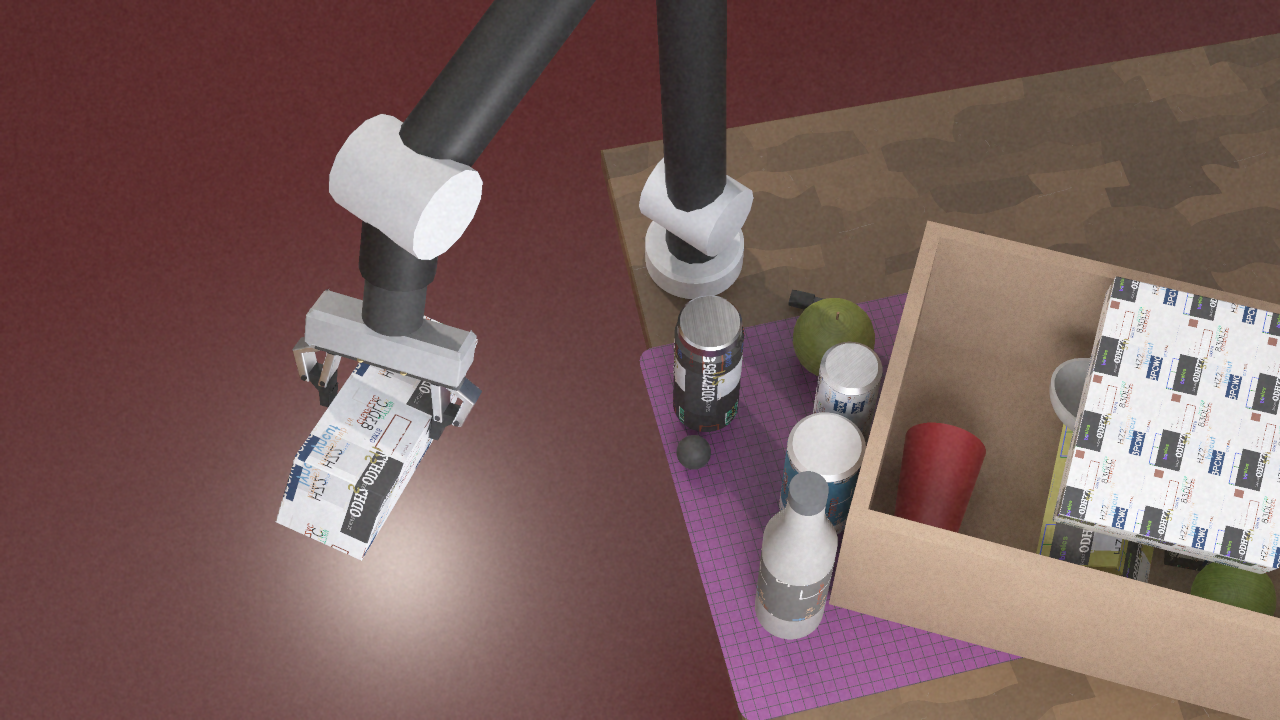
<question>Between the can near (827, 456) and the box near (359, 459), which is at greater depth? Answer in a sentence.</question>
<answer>Comparing the box near (359, 459) and the can near (827, 456), the more distant object is the can.</answer>
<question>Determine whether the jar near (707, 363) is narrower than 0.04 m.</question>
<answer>nope</answer>
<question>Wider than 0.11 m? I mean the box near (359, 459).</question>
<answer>nope</answer>
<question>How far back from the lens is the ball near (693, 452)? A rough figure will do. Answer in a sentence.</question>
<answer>The image puts the ball near (693, 452) at a depth of 1.6 m.</answer>
